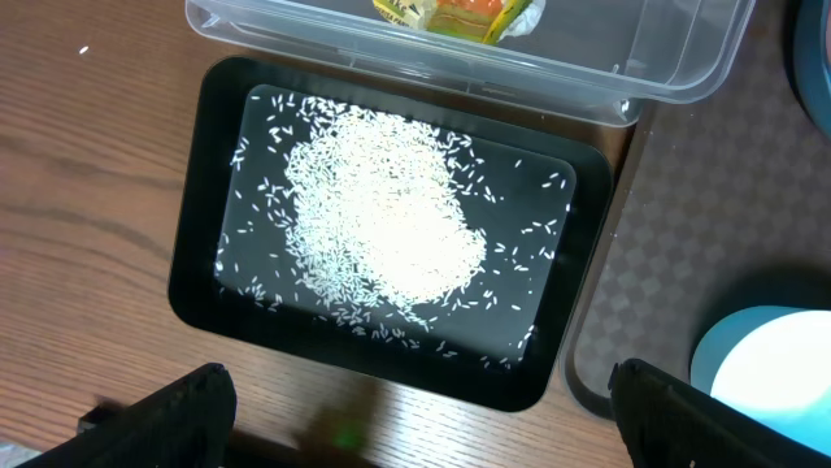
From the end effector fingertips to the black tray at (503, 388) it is 0.240 m.
